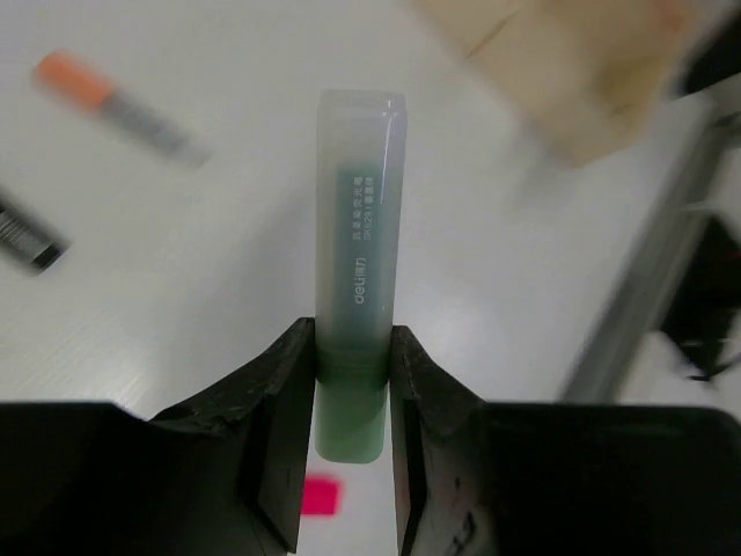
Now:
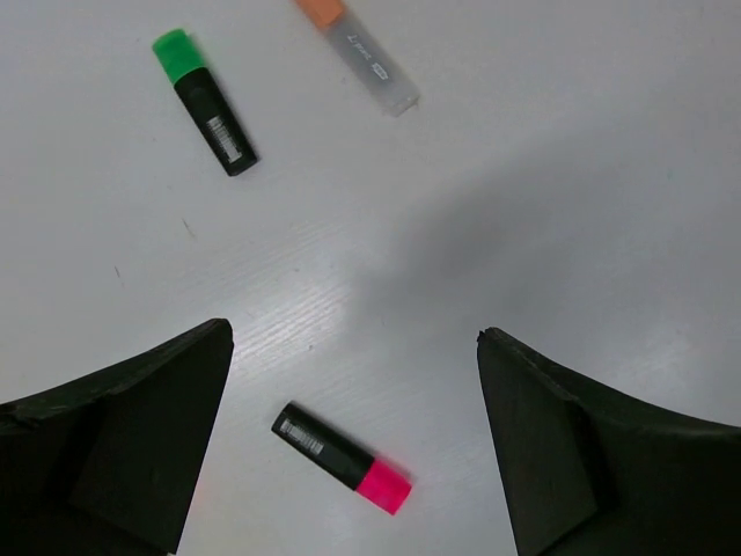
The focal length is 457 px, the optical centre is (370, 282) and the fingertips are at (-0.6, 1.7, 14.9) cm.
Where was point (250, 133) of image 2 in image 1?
[48, 222]
